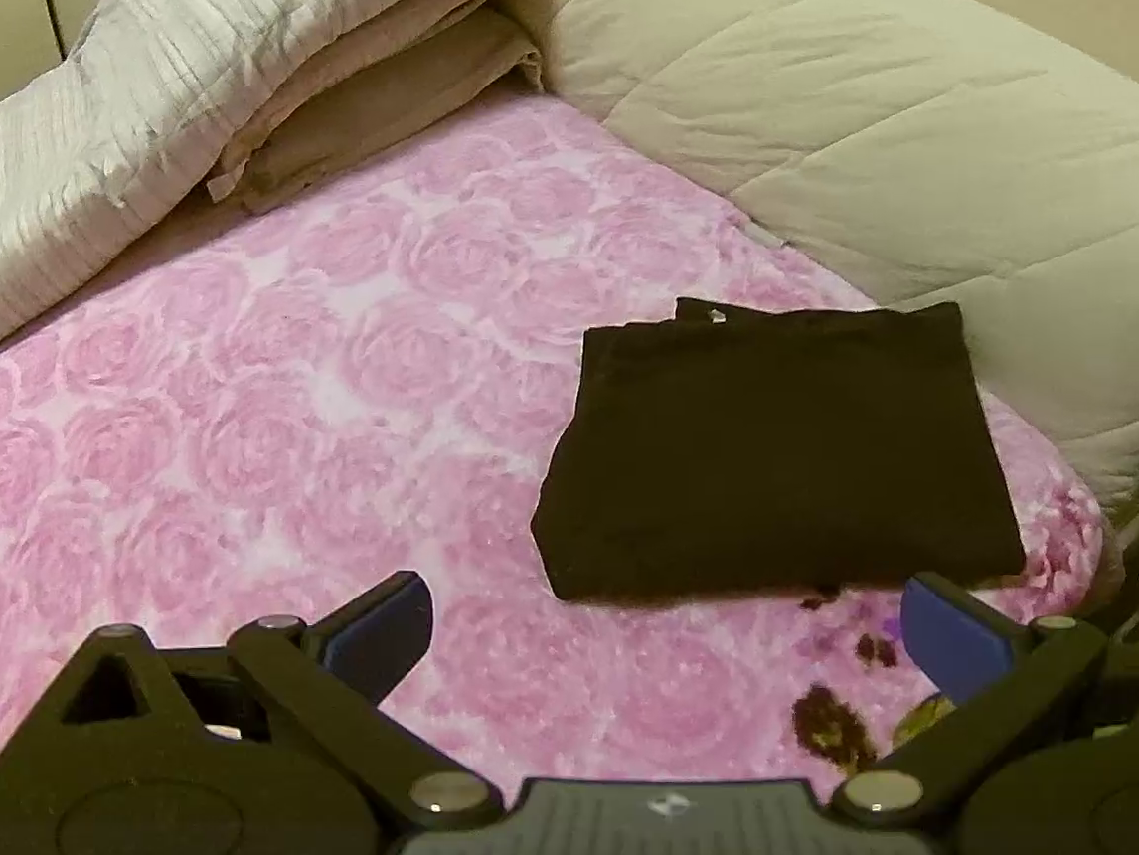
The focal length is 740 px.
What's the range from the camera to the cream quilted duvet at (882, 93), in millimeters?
Its depth is about 576 mm.
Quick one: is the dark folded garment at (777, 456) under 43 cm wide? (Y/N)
Y
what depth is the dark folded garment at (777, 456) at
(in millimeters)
Looks like 517 mm.
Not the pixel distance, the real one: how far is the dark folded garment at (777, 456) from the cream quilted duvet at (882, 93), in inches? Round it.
It comes to 13 in.
